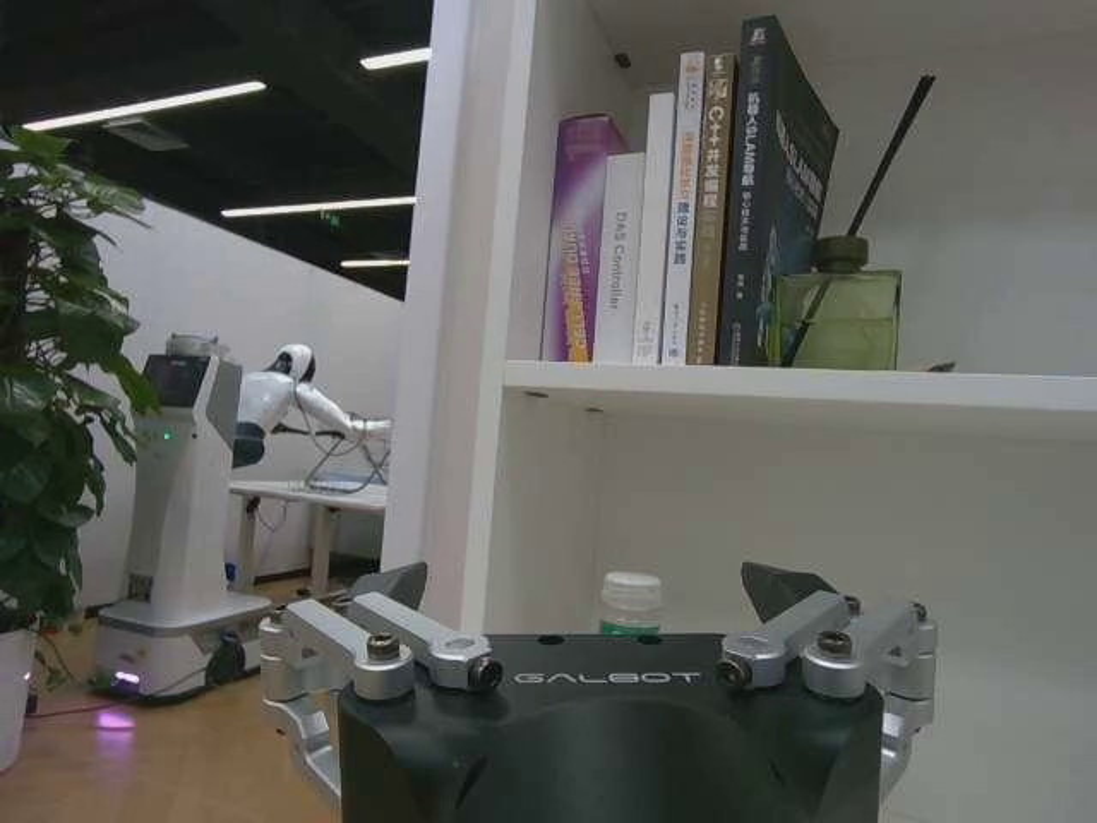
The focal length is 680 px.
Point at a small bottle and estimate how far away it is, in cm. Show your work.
Position in the image: (629, 595)
Edges: (602, 602), (660, 602)
Size in the image = 660 − 602 = 58 px
Actual size ≈ 3.9 cm
Distance from the camera = focal length × actual size ÷ size in the image = 680 × 3.9 ÷ 58 = 45.7 cm
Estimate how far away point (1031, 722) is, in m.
0.533
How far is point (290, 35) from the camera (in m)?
4.195
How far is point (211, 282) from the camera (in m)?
3.926
